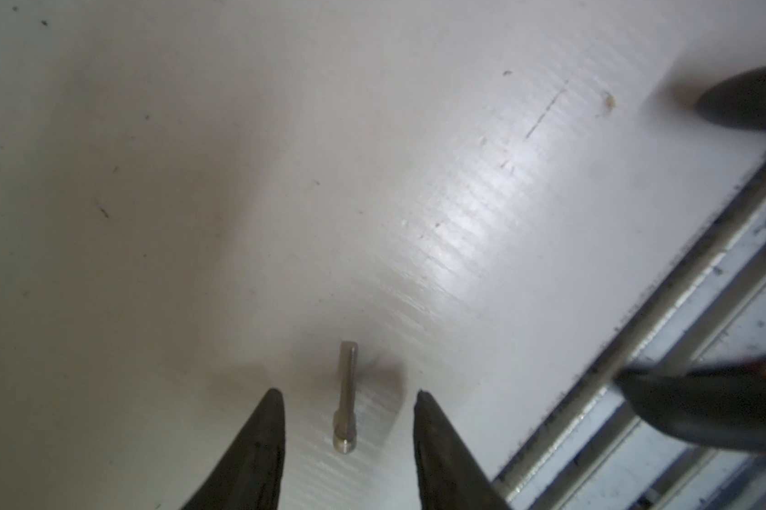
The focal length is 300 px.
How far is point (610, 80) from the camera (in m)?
0.087
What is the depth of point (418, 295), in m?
0.100
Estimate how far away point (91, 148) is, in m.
0.093
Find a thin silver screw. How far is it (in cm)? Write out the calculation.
Position in the image: (347, 379)
Opposite edges: (344, 453), (346, 341)
Size in pixels = sqrt((346 - 344)**2 + (453 - 341)**2) = 112 px
Actual size ~ 3.6 cm
Distance from the camera = focal length * actual size / size in pixels = 300 * 3.6 / 112 = 9.6 cm
